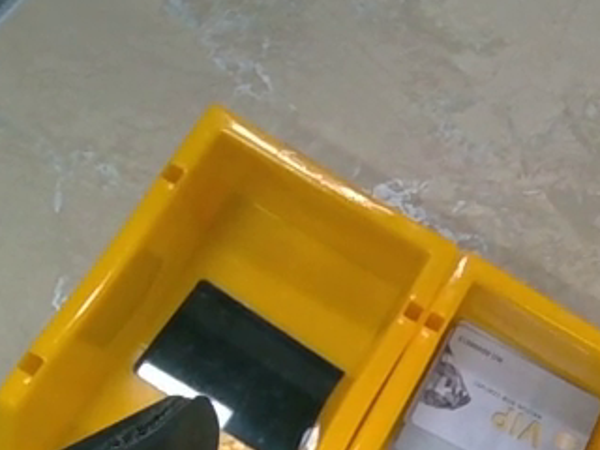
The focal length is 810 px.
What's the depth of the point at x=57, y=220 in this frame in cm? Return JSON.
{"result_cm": 41.9}
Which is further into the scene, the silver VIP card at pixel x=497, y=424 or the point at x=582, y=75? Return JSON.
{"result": "point at x=582, y=75"}
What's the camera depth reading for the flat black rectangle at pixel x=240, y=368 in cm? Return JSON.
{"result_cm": 39.6}
